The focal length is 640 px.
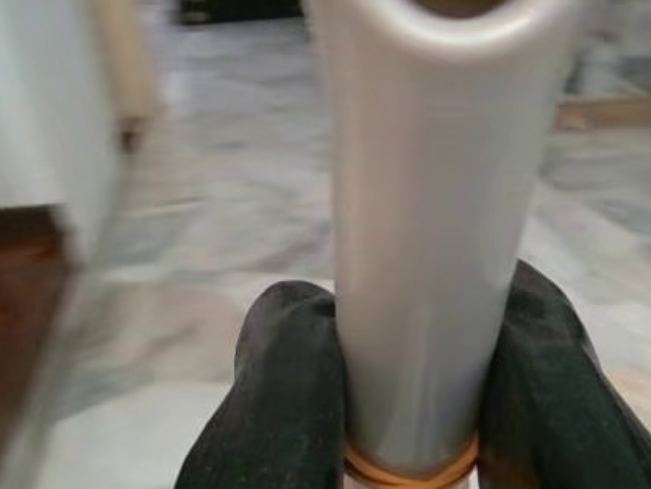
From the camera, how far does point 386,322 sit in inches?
2.82

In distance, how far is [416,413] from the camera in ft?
0.256

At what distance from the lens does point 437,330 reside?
0.071 m

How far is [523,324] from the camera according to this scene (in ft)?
0.264

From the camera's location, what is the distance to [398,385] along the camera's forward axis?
76 millimetres

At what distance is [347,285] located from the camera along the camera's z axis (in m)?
0.074

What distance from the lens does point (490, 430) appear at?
0.078 m
